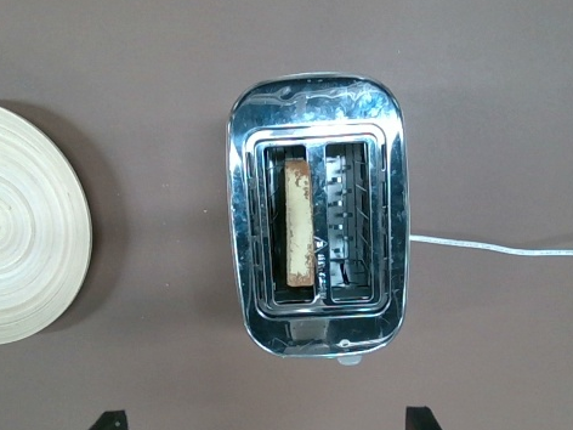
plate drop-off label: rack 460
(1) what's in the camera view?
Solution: Top-down view of a shiny metal toaster with bread in its left slot, a white cord off to the right, and part of a round pale wooden plate at the left, all on a brown surface.
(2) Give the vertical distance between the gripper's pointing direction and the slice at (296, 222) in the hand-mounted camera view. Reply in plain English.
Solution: Offset is 5.3 centimetres up.
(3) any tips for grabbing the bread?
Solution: Pinch it gently by its broad faces and lift straight up, so it doesn't get crushed or catch on the metal.
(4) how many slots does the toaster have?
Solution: two
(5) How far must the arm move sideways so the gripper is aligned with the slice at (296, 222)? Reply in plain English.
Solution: My estimate is 1.1 centimetres to the right.
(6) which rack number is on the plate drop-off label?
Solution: rack 460
